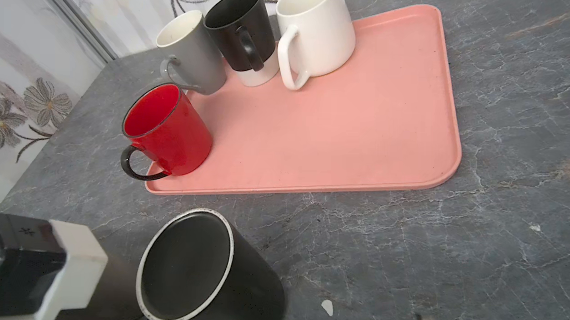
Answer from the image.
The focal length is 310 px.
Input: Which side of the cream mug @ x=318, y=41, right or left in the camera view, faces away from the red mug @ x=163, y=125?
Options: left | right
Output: right
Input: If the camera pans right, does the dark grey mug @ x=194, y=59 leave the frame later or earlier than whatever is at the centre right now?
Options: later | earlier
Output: earlier
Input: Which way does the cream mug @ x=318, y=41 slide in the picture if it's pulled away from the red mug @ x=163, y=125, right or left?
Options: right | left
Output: right
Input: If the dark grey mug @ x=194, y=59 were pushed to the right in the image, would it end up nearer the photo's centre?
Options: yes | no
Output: yes
